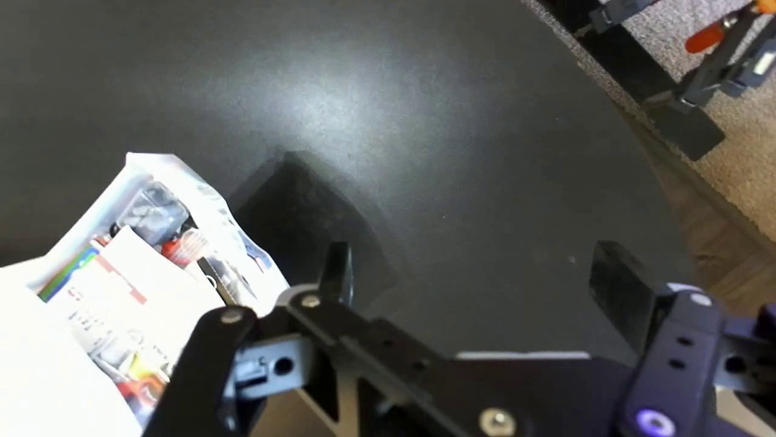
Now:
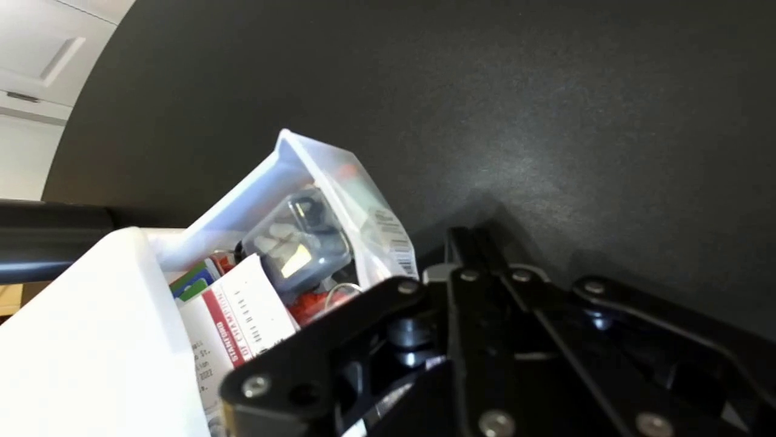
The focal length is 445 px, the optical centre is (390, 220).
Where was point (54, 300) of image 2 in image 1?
out of view
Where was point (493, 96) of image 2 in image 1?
[223, 117]
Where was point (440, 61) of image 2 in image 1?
[183, 98]
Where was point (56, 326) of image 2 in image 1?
out of view
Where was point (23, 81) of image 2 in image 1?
out of view
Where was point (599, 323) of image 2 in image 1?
on the gripper
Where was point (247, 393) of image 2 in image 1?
on the gripper
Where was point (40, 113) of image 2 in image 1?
out of view
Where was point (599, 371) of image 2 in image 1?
on the gripper
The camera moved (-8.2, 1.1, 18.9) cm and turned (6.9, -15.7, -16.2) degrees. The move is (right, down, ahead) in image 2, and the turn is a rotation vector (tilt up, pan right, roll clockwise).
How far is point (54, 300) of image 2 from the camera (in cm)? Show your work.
In image 1: out of view, so can't triangulate
Depth by eye ~ 22.2 cm
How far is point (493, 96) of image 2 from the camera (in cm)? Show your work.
In image 1: (223, 117)
Lens distortion: small
Without the rotation = (223, 117) rotated by (-6.9, 15.7, 16.2) degrees = (378, 153)
Shift in x = 378 - 493 = -115 px
Pixels from centre = 378 - 390 = -12 px
Depth = (focal length * move right - pixels from centre * move ahead) / shift = (445 * (-8.2) - (-12) * 18.9) / (-115) = (-3649 - (-226.8)) / (-115) = -3422.2 / (-115) = 29.8 cm
